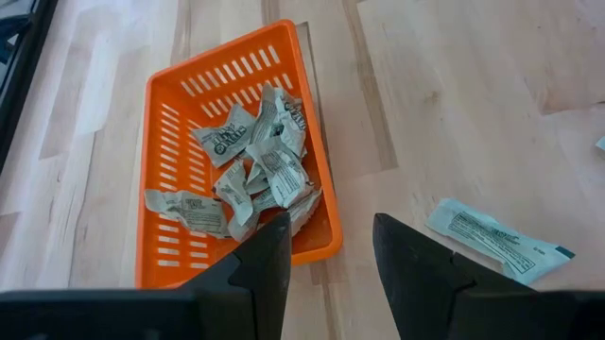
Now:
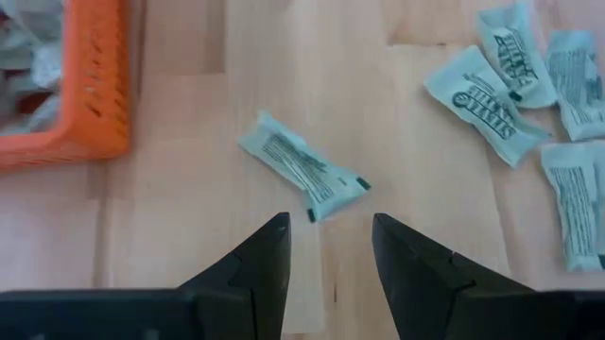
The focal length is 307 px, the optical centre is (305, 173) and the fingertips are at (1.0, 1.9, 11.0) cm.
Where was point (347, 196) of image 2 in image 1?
[549, 265]
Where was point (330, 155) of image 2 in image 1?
[520, 228]
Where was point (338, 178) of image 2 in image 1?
[534, 248]
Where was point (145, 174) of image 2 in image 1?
[353, 260]
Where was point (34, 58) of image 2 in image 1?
[271, 185]
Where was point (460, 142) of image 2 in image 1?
out of view
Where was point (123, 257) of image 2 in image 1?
[350, 328]
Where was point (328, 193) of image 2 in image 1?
[529, 264]
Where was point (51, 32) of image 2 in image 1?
[276, 164]
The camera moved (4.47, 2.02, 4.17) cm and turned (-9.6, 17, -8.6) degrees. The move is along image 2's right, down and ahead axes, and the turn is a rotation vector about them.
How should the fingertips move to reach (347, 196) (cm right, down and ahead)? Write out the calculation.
Same point in image 1: (549, 265)
Lens distortion: small
Without the rotation = (549, 265) rotated by (9.6, -17, 8.6) degrees = (411, 224)
Shift in x = 411 - 347 = 64 px
Pixels from centre = 411 - 305 = 106 px
Depth = (focal length * move right - pixels from centre * move ahead) / shift = (307 * 4.47 - 106 * 4.17) / 64 = (1372.29 - 442.02) / 64 = 930.27 / 64 = 14.5 cm
Right of the camera = (x - centre x) * depth / focal length = (347 - 305) * 14.5 / 307 = 2.0 cm
Down from the camera = (y - centre y) * depth / focal length = (196 - 173) * 14.5 / 307 = 1.1 cm
Offset = (right, down, depth) - fingertips = (2.0, 1.1, 14.5) - (1.0, 1.9, 11.0) = (1.0, -0.8, 3.5) cm
Between the fingers? no
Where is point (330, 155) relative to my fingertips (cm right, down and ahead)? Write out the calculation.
Same point in image 1: (520, 228)
Lens distortion: small
Without the rotation = (520, 228) rotated by (9.6, -17, 8.6) degrees = (397, 192)
Shift in x = 397 - 330 = 67 px
Pixels from centre = 397 - 305 = 92 px
Depth = (focal length * move right - pixels from centre * move ahead) / shift = (307 * 4.47 - 92 * 4.17) / 67 = (1372.29 - 383.64) / 67 = 988.65 / 67 = 14.8 cm
Right of the camera = (x - centre x) * depth / focal length = (330 - 305) * 14.8 / 307 = 1.2 cm
Down from the camera = (y - centre y) * depth / focal length = (155 - 173) * 14.8 / 307 = -0.9 cm
Offset = (right, down, depth) - fingertips = (1.2, -0.9, 14.8) - (1.0, 1.9, 11.0) = (0.2, -2.8, 3.8) cm
Between the fingers? no
